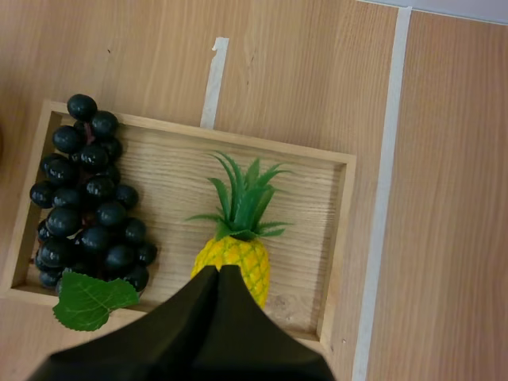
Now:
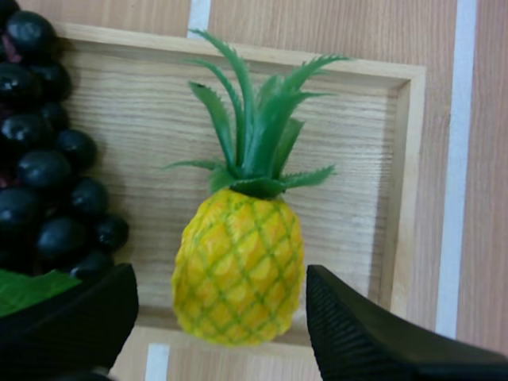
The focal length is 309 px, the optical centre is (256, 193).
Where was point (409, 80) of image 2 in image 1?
[345, 163]
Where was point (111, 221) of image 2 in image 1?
[146, 246]
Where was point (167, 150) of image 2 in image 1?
[184, 198]
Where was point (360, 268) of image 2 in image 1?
[309, 284]
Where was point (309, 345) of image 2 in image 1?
hidden
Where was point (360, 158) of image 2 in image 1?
[313, 210]
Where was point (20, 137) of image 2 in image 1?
[96, 192]
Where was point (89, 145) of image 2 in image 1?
[134, 195]
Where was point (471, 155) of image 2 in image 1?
[389, 211]
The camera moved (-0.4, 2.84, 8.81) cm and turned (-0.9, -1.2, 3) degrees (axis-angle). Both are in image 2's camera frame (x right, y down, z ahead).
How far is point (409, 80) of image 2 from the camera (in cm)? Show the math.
Same point in image 1: (345, 163)
Lens distortion: small
Without the rotation = (345, 163) rotated by (0.9, 1.2, -3) degrees = (350, 153)
Disparity in y = 153 − 80 = 73 px
Pixels from centre = 153 − 193 = -40 px
Depth = (focal length × move down − pixels from centre × move ahead) ÷ disparity = (309 × 2.84 − (-40) × 8.81) ÷ 73 = (877.56 − (-352.4)) ÷ 73 = 1229.96 ÷ 73 = 16.8 cm
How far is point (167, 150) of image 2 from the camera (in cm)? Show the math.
Same point in image 1: (184, 198)
Lens distortion: small
Without the rotation = (184, 198) rotated by (0.9, 1.2, -3) degrees = (191, 197)
Disparity in y = 197 − 150 = 47 px
Pixels from centre = 197 − 193 = 4 px
Depth = (focal length × move down − pixels from centre × move ahead) ÷ disparity = (309 × 2.84 − 4 × 8.81) ÷ 47 = (877.56 − 35.24) ÷ 47 = 842.32 ÷ 47 = 17.9 cm
